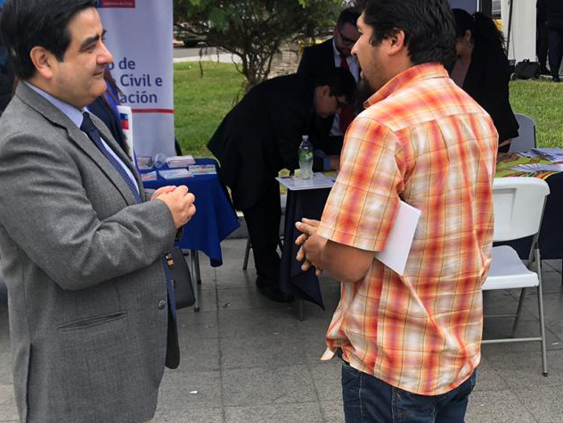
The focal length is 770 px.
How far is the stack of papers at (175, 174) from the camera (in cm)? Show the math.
Endpoints: (159, 175), (191, 173)
True size ~ 19.1 cm
Size in pixels = sqrt((191 - 159)**2 + (175 - 173)**2) = 32 px
Depth = focal length * true size / size in pixels = 770 * 19.1 / 32 = 459.6 cm
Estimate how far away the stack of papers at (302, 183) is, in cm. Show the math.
Endpoints: (280, 184), (335, 179)
True size ~ 29.7 cm
Size in pixels = sqrt((335 - 280)**2 + (184 - 179)**2) = 55 px
Depth = focal length * true size / size in pixels = 770 * 29.7 / 55 = 415.8 cm
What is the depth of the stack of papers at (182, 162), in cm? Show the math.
Endpoints: (166, 163), (195, 160)
True size ~ 18.5 cm
Size in pixels = sqrt((195 - 166)**2 + (163 - 160)**2) = 29 px
Depth = focal length * true size / size in pixels = 770 * 18.5 / 29 = 491.2 cm
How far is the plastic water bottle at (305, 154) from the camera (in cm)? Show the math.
Endpoints: (305, 135), (305, 179)
True size ~ 24.1 cm
Size in pixels = 179 - 135 = 44 px
Depth = focal length * true size / size in pixels = 770 * 24.1 / 44 = 421.8 cm
